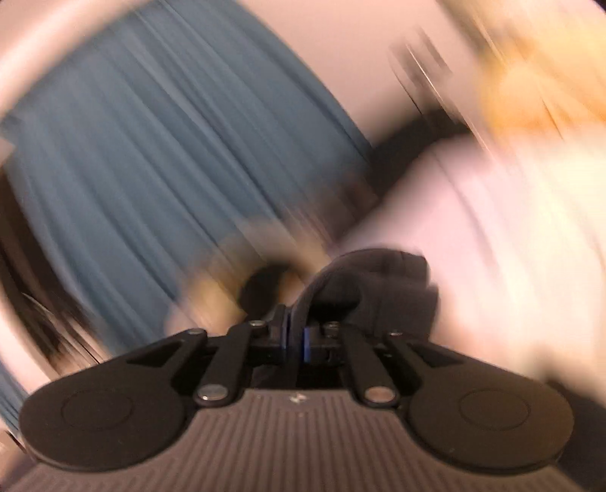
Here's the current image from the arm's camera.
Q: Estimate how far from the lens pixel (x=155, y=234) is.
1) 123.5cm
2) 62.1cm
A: 1
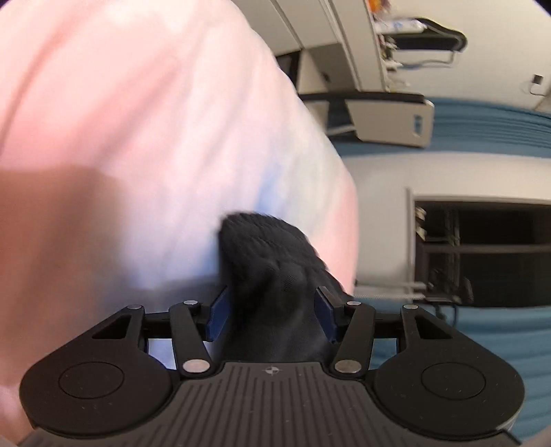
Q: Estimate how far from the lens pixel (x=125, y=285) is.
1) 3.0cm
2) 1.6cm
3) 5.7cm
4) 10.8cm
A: 4
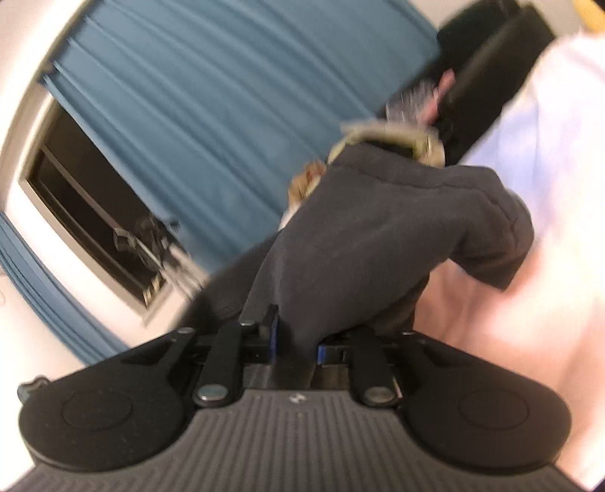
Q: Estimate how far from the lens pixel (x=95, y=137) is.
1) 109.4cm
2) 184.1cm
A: 1
